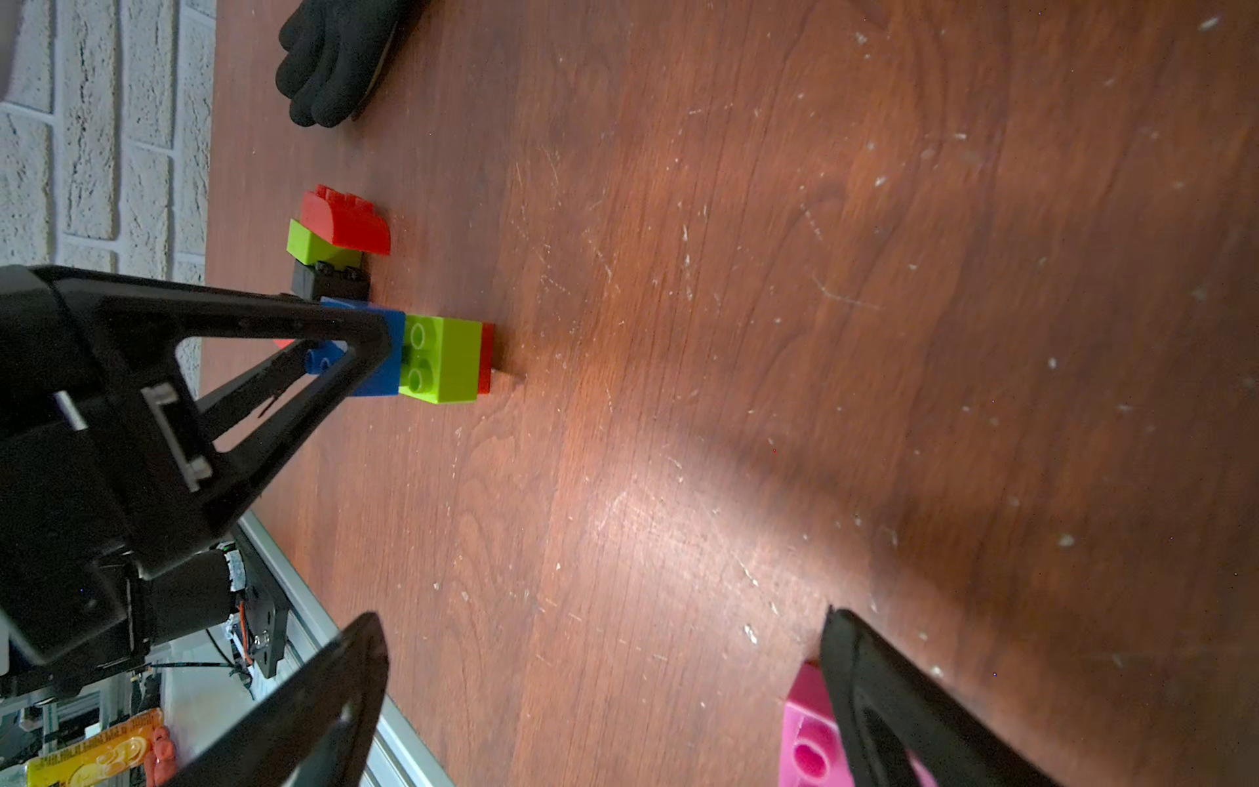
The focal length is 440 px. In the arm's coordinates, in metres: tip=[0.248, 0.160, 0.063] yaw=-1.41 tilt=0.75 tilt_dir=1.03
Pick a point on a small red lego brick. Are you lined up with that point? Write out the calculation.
Small red lego brick: pixel (338, 217)
Going straight down, the gripper lands at: (715, 553)
Gap right in the image ≈ -0.205 m
Gap up in the image ≈ 0.134 m
Image right, in the arm's axes = (cos(yaw), sin(yaw)) = (cos(-1.41), sin(-1.41)) = (0.160, -0.987)
Image up, in the arm's axes = (-sin(yaw), cos(yaw)) = (0.987, 0.160)
Move = gap right · image right + gap up · image up = -0.205 · (0.160, -0.987) + 0.134 · (0.987, 0.160) = (0.099, 0.224) m
Goal = tip + move = (0.248, 0.160) + (0.099, 0.224) = (0.347, 0.384) m
Length of the move = √(0.099² + 0.224²) = 0.245 m
Lined up (within 0.02 m)? 0.245 ≥ 0.02, so no
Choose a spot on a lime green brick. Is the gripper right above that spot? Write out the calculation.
Lime green brick: pixel (439, 342)
Going straight down, the gripper lands at: (715, 553)
Gap right in the image ≈ -0.100 m
Gap up in the image ≈ 0.066 m
Image right, in the arm's axes = (cos(yaw), sin(yaw)) = (cos(-1.41), sin(-1.41)) = (0.160, -0.987)
Image up, in the arm's axes = (-sin(yaw), cos(yaw)) = (0.987, 0.160)
Move = gap right · image right + gap up · image up = -0.100 · (0.160, -0.987) + 0.066 · (0.987, 0.160) = (0.049, 0.109) m
Goal = tip + move = (0.248, 0.160) + (0.049, 0.109) = (0.297, 0.269) m
Length of the move = √(0.049² + 0.109²) = 0.120 m
Lined up (within 0.02 m)? 0.120 ≥ 0.02, so no
